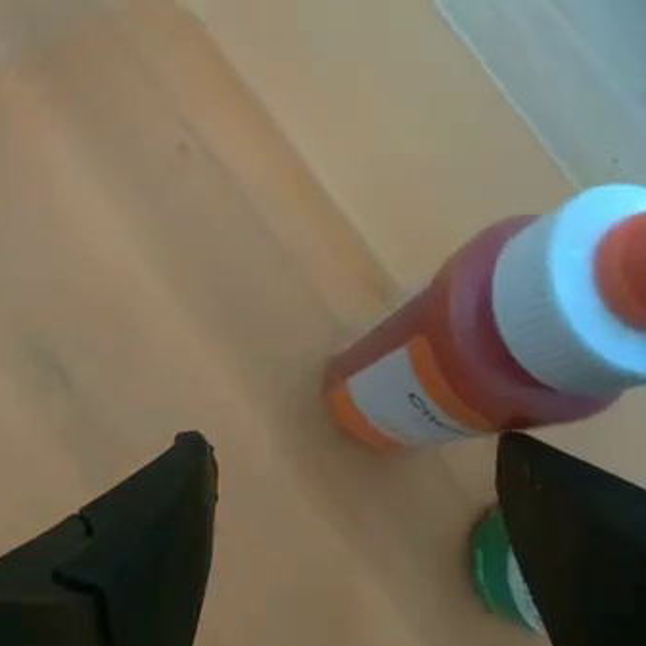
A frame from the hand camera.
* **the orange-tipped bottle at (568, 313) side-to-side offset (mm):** right by 23
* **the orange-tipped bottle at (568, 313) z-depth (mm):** 79
